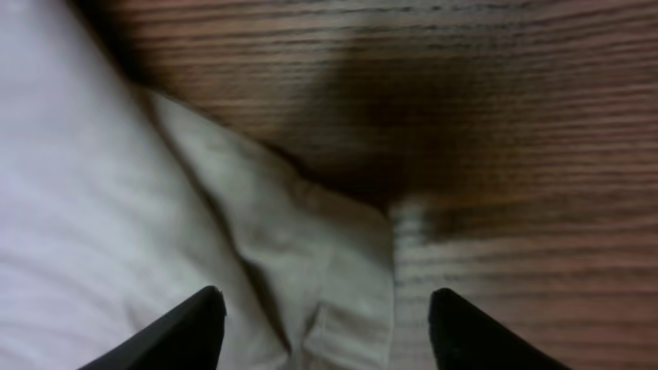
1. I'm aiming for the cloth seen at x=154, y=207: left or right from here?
left
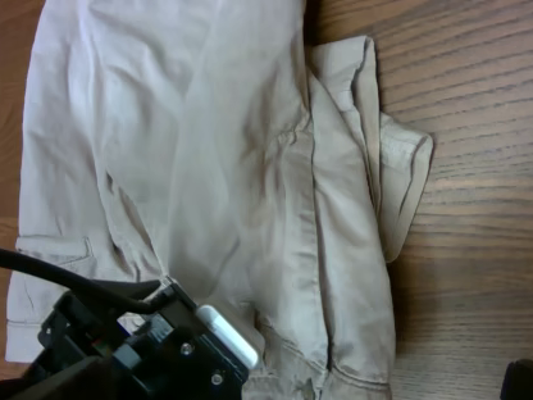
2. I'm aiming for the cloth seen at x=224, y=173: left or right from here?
left
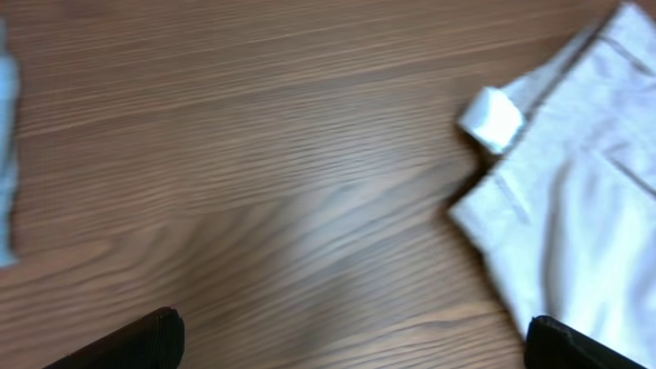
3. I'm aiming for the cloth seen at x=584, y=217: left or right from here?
right
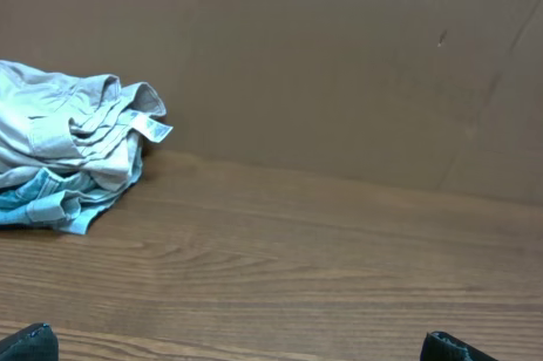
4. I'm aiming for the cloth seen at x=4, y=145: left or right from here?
left
